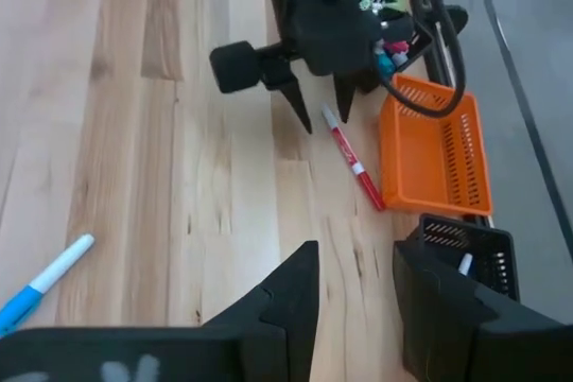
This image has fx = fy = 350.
The horizontal offset in the image from the tool tip to the black bin at (465,260) is 0.15m to the right.
The horizontal offset in the image from the tool tip to the blue-and-white marker at (40,281) is 0.22m to the left.
The left-right offset of the orange bin at (433,149) with respect to the end effector is 0.13m to the right.
The separation between the fingertips and the red marker at (352,159) measures 0.28m.
